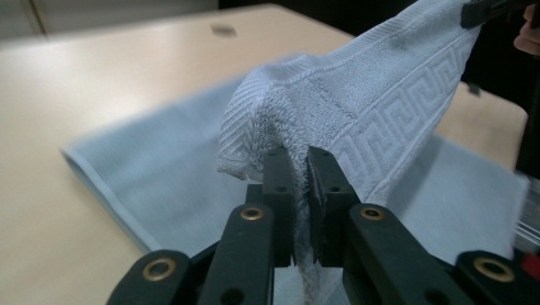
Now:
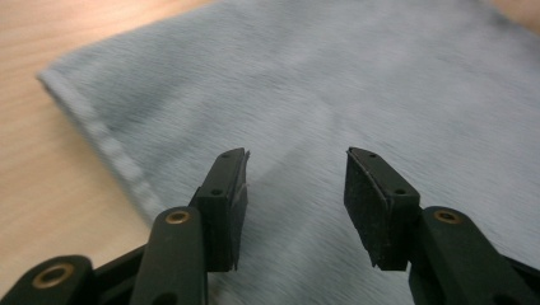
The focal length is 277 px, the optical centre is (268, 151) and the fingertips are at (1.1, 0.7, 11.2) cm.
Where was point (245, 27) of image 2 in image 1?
[184, 119]
